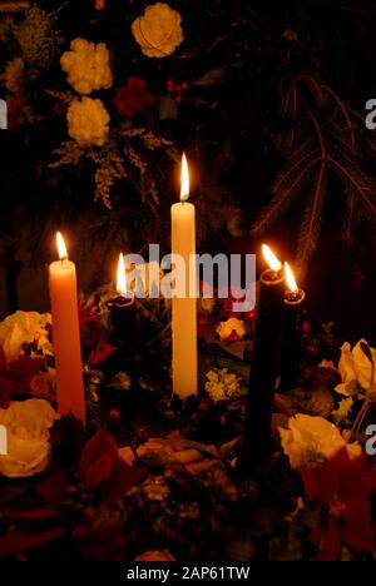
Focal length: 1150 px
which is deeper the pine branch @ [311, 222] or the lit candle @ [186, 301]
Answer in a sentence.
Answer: Of the pine branch @ [311, 222] and the lit candle @ [186, 301], the camera is farther from the pine branch.
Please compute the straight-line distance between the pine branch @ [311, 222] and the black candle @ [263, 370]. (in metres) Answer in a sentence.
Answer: The 3D distance between the pine branch @ [311, 222] and the black candle @ [263, 370] comes to 0.42 m.
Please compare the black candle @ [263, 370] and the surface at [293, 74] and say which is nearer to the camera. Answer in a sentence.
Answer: Looking at the black candle @ [263, 370] and the surface at [293, 74], what sits nearer the lens is the black candle @ [263, 370].
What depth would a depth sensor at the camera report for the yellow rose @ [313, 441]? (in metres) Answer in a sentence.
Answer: The depth at the yellow rose @ [313, 441] is 1.08 m.
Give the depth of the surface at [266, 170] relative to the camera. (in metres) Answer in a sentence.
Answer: The surface at [266, 170] sits 1.60 m from the camera.
